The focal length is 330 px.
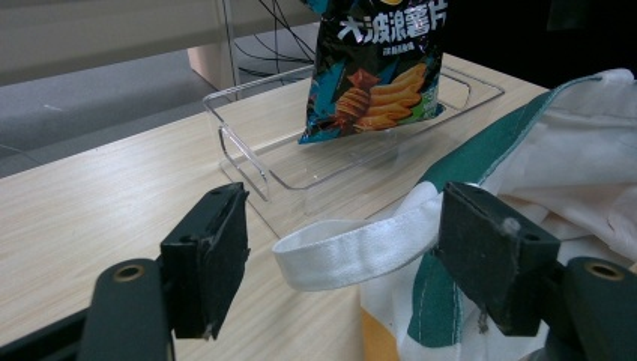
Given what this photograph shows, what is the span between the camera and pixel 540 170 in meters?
0.247

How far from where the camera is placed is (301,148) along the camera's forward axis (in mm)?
373

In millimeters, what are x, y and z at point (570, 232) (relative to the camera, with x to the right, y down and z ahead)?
(211, 43, 270)

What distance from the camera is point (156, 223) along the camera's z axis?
283 millimetres

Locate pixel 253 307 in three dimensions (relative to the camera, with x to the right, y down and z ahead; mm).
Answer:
(-46, 89, 230)

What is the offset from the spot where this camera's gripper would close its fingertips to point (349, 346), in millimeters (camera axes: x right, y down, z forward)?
(11, 101, 99)

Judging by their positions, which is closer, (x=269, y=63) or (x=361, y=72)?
(x=361, y=72)

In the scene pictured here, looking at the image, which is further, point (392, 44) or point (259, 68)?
point (259, 68)

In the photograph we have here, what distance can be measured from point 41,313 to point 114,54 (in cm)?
134.5

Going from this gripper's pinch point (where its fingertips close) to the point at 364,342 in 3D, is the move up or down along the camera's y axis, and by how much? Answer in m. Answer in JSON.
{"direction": "down", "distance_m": 0.098}

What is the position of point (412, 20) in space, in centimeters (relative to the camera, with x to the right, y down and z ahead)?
(8.4, -14.3, 29.0)

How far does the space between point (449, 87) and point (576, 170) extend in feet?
0.550

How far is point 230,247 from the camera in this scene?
0.269 ft

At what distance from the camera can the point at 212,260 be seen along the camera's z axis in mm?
71

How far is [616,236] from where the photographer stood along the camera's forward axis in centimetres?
25.6

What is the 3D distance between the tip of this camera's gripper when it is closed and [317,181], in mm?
98

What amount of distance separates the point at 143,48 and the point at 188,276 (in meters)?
1.536

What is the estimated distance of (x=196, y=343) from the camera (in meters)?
0.210

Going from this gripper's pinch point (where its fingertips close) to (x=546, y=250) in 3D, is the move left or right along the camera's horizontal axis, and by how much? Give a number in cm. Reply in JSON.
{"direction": "right", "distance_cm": 3.6}

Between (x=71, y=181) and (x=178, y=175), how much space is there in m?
0.102

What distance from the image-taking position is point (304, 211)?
9.57 inches

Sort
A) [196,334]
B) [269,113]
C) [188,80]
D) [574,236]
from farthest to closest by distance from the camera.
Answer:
[188,80] > [269,113] > [574,236] > [196,334]

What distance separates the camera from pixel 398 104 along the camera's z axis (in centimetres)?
31.9

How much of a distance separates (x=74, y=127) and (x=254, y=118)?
1555mm

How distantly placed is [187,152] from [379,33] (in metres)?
0.233

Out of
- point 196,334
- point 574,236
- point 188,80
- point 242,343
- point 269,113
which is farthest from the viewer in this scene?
point 188,80

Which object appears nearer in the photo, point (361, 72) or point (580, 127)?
point (580, 127)
